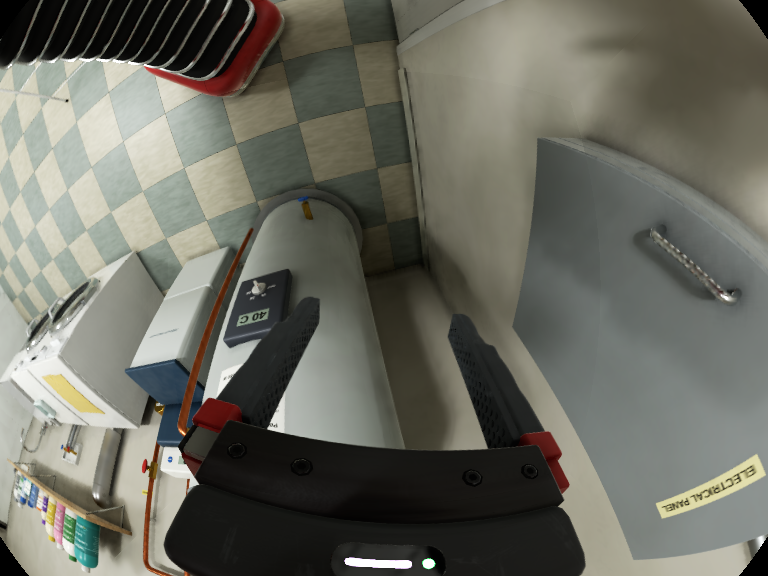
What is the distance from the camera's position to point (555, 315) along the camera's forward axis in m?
0.352

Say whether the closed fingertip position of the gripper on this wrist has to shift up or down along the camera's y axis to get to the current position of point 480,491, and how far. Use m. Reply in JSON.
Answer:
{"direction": "down", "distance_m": 0.024}

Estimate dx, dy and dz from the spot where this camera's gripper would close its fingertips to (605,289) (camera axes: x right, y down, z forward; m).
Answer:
(0.247, -0.017, 0.072)

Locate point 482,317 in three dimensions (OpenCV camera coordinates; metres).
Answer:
(0.343, 0.103, 0.917)

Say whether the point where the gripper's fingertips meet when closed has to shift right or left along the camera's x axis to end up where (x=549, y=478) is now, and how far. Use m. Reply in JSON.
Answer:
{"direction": "right", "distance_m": 0.038}

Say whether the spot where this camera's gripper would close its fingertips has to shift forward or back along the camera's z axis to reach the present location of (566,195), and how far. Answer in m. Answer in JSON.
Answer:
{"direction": "forward", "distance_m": 0.100}

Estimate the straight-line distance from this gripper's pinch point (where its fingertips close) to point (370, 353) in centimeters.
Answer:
50.6

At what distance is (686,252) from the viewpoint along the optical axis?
124 mm

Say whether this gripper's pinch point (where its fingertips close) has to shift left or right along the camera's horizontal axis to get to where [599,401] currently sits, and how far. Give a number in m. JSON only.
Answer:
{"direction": "right", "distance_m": 0.283}

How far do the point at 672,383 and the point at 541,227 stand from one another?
0.266 metres

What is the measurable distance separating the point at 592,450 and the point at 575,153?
0.401m

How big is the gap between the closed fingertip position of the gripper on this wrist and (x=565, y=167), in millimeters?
278

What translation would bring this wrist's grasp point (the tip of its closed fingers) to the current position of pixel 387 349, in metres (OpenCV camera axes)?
(0.015, 0.252, 1.026)

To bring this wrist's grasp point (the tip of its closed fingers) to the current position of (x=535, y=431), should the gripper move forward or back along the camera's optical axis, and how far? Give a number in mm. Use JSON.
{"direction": "back", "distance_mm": 94}

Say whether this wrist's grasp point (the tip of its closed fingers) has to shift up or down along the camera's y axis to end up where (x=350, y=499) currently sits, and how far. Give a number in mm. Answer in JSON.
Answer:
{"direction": "down", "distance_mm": 22}

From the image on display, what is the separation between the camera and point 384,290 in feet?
4.936

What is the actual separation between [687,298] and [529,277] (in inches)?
10.94

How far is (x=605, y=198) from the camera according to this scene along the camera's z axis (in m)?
0.207

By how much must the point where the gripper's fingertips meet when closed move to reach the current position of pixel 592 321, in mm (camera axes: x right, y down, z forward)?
(256, 23, 103)

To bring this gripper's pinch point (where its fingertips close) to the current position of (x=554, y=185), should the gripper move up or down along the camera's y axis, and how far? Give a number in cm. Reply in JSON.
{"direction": "up", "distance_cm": 14.7}
